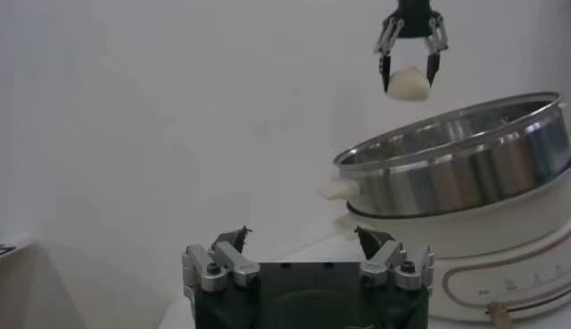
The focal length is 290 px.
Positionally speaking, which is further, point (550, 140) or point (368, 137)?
point (368, 137)

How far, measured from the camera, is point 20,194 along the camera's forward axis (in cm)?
63.4

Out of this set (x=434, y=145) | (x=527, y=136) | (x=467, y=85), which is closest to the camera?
(x=527, y=136)

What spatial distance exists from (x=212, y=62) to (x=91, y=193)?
40.1cm

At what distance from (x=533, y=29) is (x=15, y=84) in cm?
125.1

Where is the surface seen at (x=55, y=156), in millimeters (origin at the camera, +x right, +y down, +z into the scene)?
(-504, -21, 633)

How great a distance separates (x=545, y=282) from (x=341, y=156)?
0.29 m

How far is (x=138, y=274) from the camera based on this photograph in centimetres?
69.4

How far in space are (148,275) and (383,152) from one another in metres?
0.60

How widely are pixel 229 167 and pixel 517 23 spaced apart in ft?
2.75

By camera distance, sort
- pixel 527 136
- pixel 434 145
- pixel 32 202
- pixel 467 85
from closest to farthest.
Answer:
pixel 527 136 < pixel 434 145 < pixel 32 202 < pixel 467 85

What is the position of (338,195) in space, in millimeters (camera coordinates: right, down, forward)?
(68, 39, 388)

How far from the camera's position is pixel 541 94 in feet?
1.26

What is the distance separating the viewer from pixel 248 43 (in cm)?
66.2

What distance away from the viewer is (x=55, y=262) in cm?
66.4

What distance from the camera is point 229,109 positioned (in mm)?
675

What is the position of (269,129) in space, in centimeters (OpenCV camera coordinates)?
(-4.0, -8.6, 69.5)

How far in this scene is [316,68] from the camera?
694mm

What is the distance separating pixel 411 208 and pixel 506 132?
118 mm

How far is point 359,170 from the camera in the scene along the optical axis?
36.4 cm

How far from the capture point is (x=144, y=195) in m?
0.67
